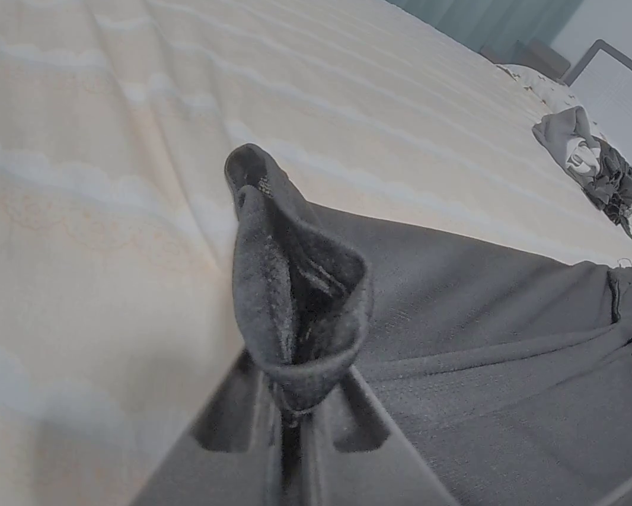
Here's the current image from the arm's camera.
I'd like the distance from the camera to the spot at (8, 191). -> 81 mm.
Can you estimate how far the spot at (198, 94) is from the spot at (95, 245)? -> 113 mm.
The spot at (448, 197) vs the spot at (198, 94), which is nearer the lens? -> The spot at (198, 94).
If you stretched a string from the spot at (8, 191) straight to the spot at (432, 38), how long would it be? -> 1023 mm.
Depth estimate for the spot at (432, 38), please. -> 750 mm.
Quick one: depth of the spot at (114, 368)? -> 84 mm.
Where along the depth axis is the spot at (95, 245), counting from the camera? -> 97 mm.
